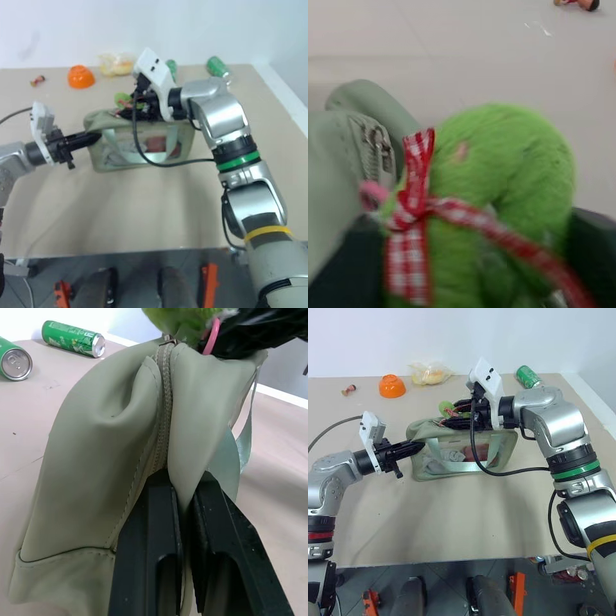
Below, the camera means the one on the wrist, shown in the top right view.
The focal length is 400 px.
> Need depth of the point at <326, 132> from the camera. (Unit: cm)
Around 12.7 centimetres.
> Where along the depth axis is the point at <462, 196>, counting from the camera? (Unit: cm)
Around 8.2 centimetres.
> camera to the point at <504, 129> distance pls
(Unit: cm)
Around 9.0 centimetres.
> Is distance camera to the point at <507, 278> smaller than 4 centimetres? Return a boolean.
False
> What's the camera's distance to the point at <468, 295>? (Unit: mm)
Around 73 millimetres.
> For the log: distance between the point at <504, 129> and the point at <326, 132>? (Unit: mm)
Around 65 millimetres.
